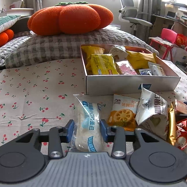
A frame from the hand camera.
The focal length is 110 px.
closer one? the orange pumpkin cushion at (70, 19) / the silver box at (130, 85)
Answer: The nearer one is the silver box.
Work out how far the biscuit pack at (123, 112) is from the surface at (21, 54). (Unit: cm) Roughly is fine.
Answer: About 35 cm apart.
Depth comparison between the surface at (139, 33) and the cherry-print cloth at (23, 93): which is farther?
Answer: My answer is the surface at (139, 33).
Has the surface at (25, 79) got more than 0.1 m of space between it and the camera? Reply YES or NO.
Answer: YES
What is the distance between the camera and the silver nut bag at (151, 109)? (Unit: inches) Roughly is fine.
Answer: It's about 5 in away.
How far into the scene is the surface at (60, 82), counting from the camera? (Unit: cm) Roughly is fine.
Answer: Somewhere near 25 cm.
